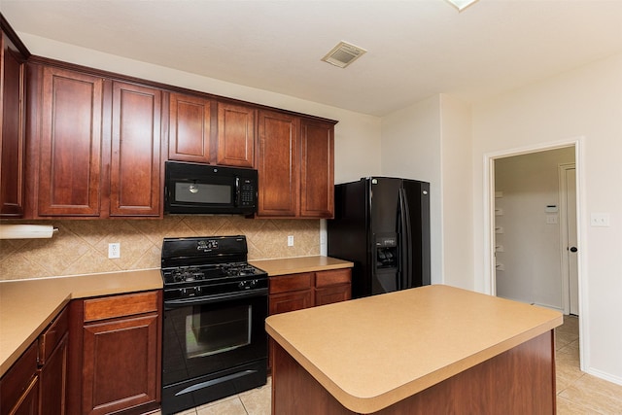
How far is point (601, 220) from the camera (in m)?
2.516
